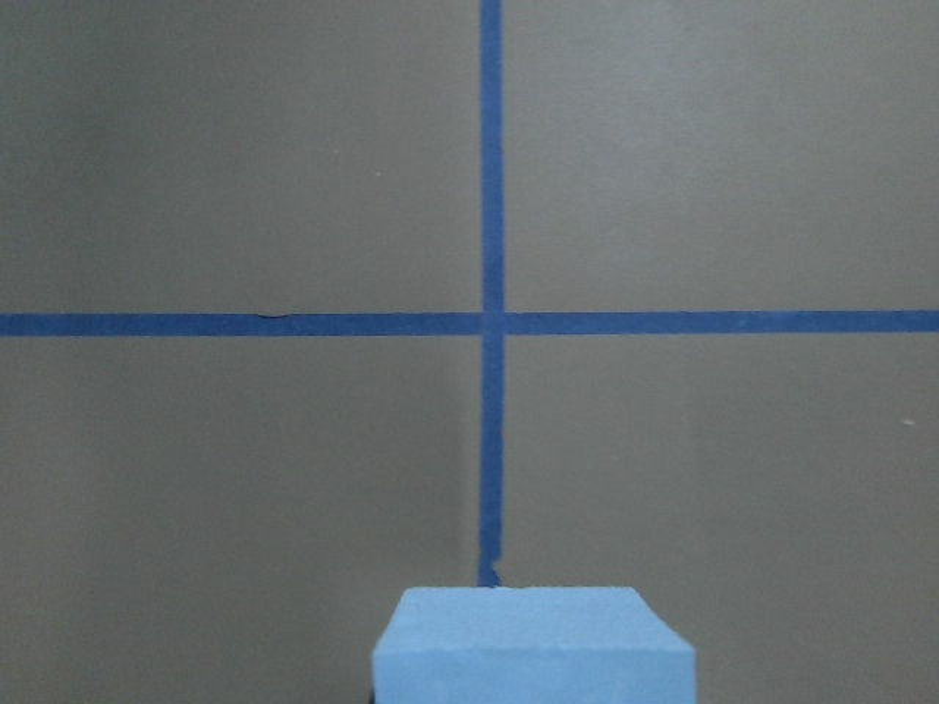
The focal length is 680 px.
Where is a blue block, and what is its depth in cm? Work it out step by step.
Location: (539, 644)
Edges: (377, 646), (690, 646)
Size in pixels = 690 - 377 = 313 px
Actual size ≈ 6.0 cm
Depth = focal length · actual size / size in pixels = 680 · 6.0 / 313 = 13.0 cm
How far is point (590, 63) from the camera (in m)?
0.323
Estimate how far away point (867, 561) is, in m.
0.297
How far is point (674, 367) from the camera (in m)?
0.305
